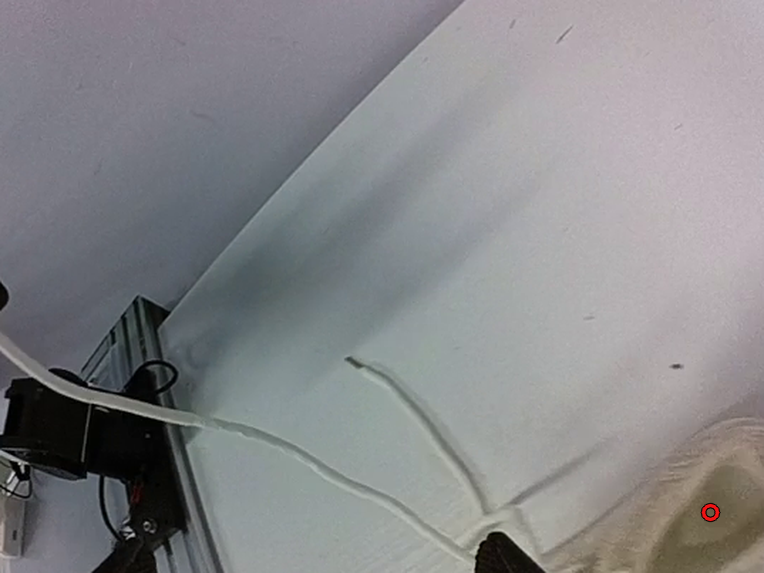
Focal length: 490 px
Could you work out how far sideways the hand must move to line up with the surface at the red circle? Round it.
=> right by 14 cm
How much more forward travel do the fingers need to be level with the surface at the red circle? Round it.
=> 2 cm
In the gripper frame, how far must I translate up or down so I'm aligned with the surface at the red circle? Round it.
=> down by 3 cm
